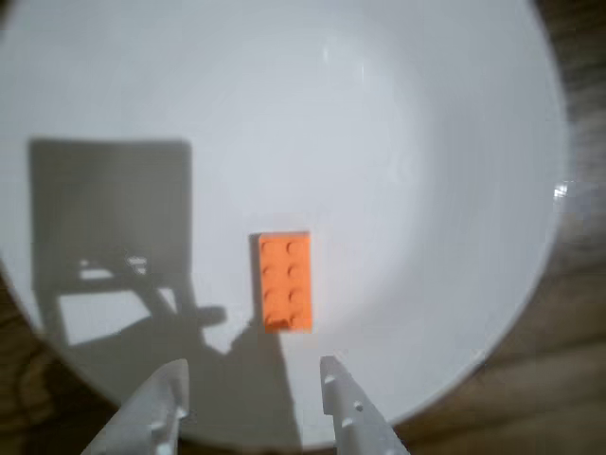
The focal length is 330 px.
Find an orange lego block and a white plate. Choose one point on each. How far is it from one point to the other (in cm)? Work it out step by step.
Orange lego block: pixel (285, 282), depth: about 11.7 cm
White plate: pixel (399, 142), depth: about 12.1 cm
Offset across the image: about 6.6 cm
Depth offset = 12.1 - 11.7 = 0.4 cm
Total distance = sqrt(offset across the image^2 + depth offset^2) = sqrt(6.6^2 + 0.4^2) = 6.6 cm
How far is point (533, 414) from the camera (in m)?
0.129
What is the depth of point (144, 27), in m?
0.121
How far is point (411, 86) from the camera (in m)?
0.116
